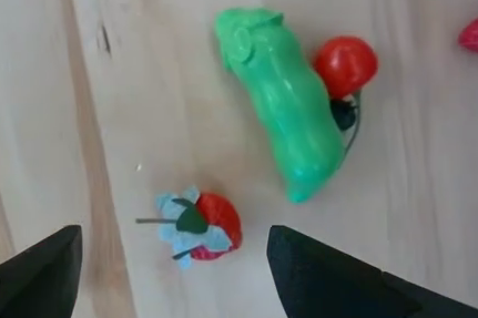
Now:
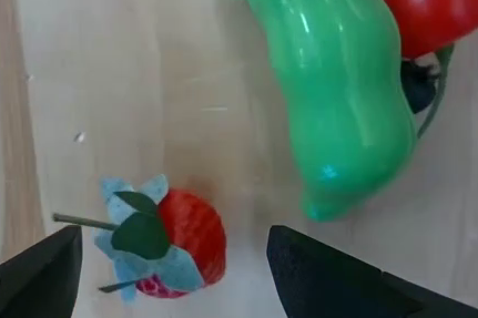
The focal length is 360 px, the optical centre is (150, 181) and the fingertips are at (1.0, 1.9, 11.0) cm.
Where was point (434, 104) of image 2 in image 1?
[357, 123]
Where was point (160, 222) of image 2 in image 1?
[199, 213]
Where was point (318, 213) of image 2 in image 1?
[296, 198]
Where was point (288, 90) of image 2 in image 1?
[268, 126]
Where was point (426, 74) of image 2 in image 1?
[349, 106]
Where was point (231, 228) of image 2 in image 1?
[241, 211]
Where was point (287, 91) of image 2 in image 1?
[267, 127]
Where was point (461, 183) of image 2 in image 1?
[383, 169]
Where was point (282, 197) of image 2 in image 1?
[272, 190]
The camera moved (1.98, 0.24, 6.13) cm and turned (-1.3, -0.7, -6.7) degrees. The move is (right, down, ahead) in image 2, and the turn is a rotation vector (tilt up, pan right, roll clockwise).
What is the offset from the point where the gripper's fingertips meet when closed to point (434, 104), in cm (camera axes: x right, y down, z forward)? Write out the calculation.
In image 1: (357, 123)
Lens distortion: small
Without the rotation = (357, 123) rotated by (1.3, 0.7, 6.7) degrees = (369, 139)
Parallax in x = 369 − 434 = -65 px
Pixels from centre = 369 − 150 = 219 px
Depth = (focal length × move right − pixels from centre × move ahead) ÷ parallax = (360 × 1.98 − 219 × 6.13) ÷ (-65) = (712.8 − 1342.47) ÷ (-65) = -629.67 ÷ (-65) = 9.7 cm
Right of the camera = (x − centre x) × depth ÷ focal length = (434 − 150) × 9.7 ÷ 360 = 7.7 cm
Down from the camera = (y − centre y) × depth ÷ focal length = (104 − 181) × 9.7 ÷ 360 = -2.1 cm
From the fingertips = (right, down, depth) − fingertips = (7.7, -2.1, 9.7) − (1.0, 1.9, 11.0) = (6.7, -4.0, -1.3) cm
Between the fingers? no
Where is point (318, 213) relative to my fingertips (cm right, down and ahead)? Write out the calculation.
In image 1: (296, 198)
Lens distortion: small, but the parallax is too slight for a reliable depth
Estimated depth ≈ 10.5 cm
Right of the camera = (x − centre x) × depth ÷ focal length = (318 − 150) × 10.5 ÷ 360 = 4.9 cm
Down from the camera = (y − centre y) × depth ÷ focal length = (213 − 181) × 10.5 ÷ 360 = 0.9 cm
From the fingertips = (right, down, depth) − fingertips = (4.9, 0.9, 10.5) − (1.0, 1.9, 11.0) = (3.9, -1.0, -0.5) cm
Between the fingers? maybe
